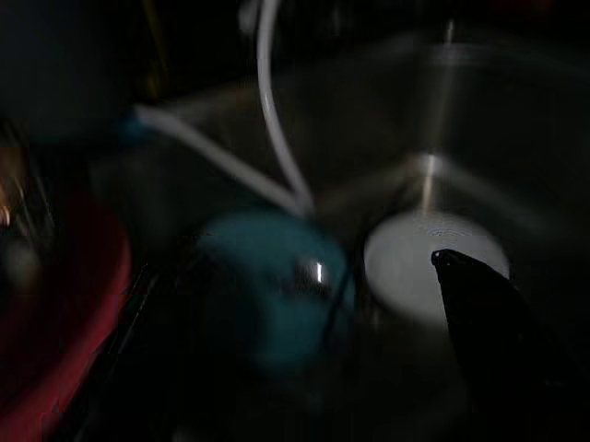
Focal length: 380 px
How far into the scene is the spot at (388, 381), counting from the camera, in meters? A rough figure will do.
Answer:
roughly 0.37 meters
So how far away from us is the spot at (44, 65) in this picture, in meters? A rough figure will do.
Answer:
roughly 0.29 meters
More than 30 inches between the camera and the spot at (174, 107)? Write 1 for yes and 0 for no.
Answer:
0
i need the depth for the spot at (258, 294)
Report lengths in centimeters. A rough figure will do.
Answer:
roughly 44 centimeters
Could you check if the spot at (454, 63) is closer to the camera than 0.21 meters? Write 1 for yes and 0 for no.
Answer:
0
